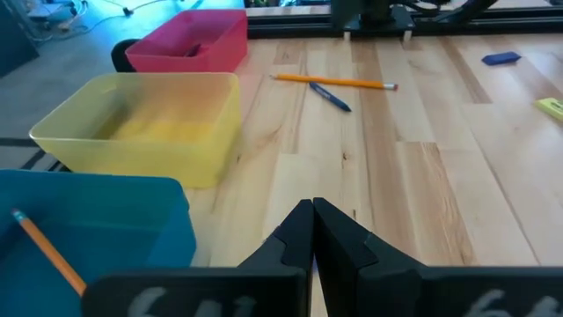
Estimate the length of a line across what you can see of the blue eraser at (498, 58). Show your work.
Real size ~ 5.4 cm
Endpoints: (482, 61), (519, 56)
Size in the image = sqrt((519 - 482)**2 + (61 - 56)**2) = 37 px
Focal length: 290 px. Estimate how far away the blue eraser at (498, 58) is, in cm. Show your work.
Depth = focal length * real size / size in the image = 290 * 5.4 / 37 = 42.3 cm
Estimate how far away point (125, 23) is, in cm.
303.5
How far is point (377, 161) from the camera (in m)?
0.31
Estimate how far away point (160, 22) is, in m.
2.86
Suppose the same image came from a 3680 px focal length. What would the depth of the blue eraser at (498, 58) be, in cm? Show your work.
Depth = focal length * real size / size in the image = 3680 * 5.4 / 37 = 537.1 cm
